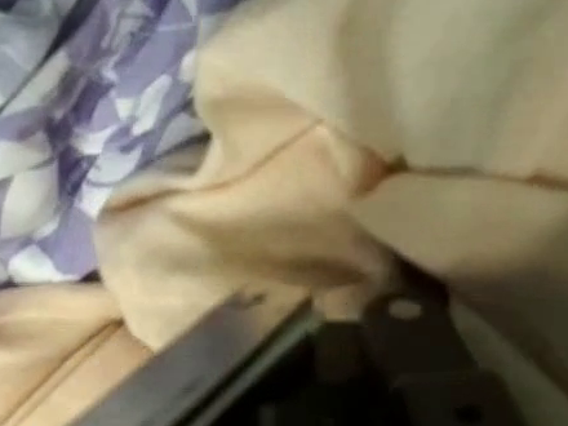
3D distance between the spot at pixel <60, 292> and the spot at pixel <523, 292> ... 115mm
the spot at pixel <438, 323> range from camera ... 123mm
nearer the camera, the spot at pixel <523, 292> or the spot at pixel <75, 155> ... the spot at pixel <523, 292>
viewer distance to the spot at pixel <60, 292> ... 213mm
the spot at pixel <242, 369> depth from viewpoint ... 110mm
